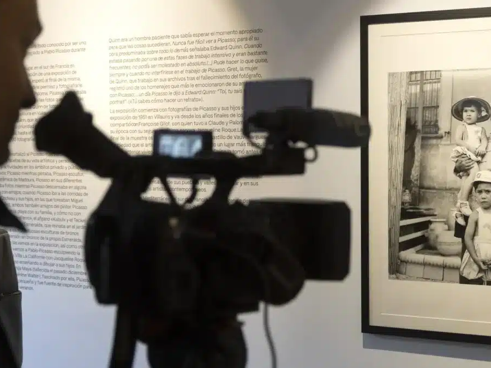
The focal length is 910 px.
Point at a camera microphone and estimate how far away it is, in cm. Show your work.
Pixel: (312, 127)
Opposite edges: (244, 120), (370, 132)
Size in pixels = √((370 − 244)² + (132 − 120)²) = 127 px
Physical size ≈ 22.0 cm
Depth = focal length × physical size ÷ size in pixels = 910 × 22.0 ÷ 127 = 157.6 cm
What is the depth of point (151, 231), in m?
1.526
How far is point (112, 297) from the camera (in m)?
1.525
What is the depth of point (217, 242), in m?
1.552
